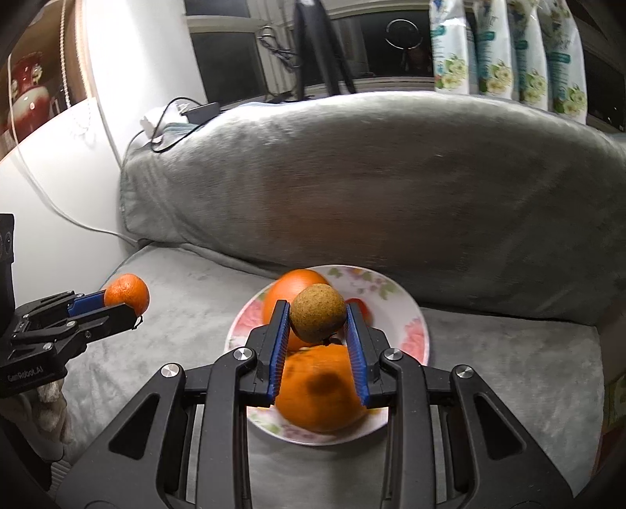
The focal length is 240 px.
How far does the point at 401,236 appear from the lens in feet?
0.646

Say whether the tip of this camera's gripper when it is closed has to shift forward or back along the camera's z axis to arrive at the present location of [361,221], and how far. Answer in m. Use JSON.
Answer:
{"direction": "forward", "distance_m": 0.073}

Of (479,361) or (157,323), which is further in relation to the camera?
(157,323)

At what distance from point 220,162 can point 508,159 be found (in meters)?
0.257

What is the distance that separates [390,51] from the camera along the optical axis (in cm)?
65.5

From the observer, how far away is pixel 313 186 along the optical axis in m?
0.199

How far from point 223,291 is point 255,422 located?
19.6 cm

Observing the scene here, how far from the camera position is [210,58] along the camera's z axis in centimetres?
58.3

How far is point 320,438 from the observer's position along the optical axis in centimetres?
12.8

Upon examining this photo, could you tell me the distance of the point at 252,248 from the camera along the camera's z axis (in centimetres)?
29.1

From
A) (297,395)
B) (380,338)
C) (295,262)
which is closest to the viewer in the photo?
(380,338)

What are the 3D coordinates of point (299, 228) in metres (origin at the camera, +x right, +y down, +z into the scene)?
(-0.014, -0.018, 0.235)

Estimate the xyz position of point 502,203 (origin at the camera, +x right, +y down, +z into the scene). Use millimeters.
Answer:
(140, -32, 137)

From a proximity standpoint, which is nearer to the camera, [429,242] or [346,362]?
[346,362]

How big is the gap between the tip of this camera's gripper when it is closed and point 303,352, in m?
0.049

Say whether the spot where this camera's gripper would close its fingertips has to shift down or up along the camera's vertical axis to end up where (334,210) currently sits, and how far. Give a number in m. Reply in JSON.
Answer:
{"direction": "up", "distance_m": 0.068}

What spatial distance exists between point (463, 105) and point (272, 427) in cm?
26.5

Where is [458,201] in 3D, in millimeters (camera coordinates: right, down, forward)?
(108, -35, 155)

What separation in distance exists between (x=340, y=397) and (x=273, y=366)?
7.0cm

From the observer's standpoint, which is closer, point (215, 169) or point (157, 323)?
point (215, 169)

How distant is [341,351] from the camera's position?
15.0cm

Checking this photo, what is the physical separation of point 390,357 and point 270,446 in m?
0.157

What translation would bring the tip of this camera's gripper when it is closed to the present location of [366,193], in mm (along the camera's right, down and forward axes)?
(40, -79, 56)

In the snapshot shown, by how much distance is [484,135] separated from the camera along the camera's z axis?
0.387ft

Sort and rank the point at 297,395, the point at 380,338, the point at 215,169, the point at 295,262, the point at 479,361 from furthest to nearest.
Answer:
the point at 295,262 → the point at 215,169 → the point at 479,361 → the point at 297,395 → the point at 380,338

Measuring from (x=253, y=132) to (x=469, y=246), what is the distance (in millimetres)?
213

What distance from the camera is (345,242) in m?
0.226
